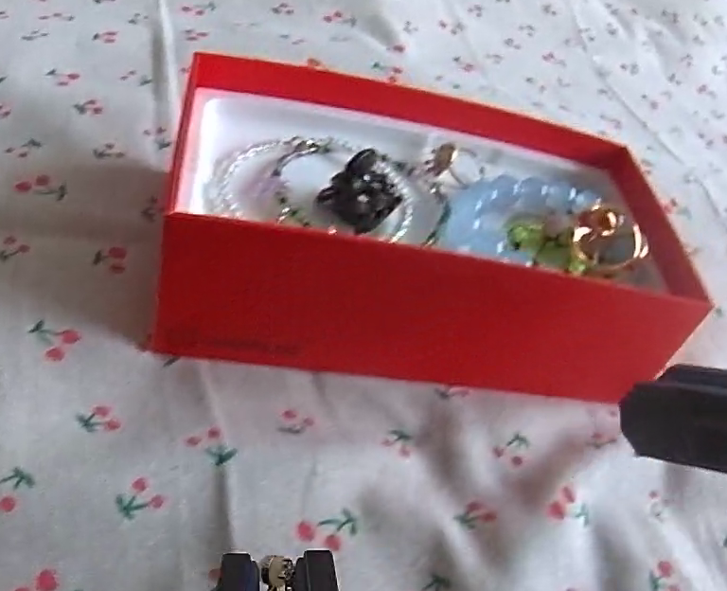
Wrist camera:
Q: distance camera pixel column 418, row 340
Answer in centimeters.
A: 21.4 centimeters
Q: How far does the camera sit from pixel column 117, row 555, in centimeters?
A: 16.0 centimeters
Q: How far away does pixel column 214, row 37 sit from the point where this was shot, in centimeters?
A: 33.8 centimeters
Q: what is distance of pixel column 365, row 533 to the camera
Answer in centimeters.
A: 18.8 centimeters
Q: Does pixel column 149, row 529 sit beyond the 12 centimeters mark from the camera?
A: Yep
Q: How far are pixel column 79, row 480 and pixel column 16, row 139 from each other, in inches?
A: 6.2 inches
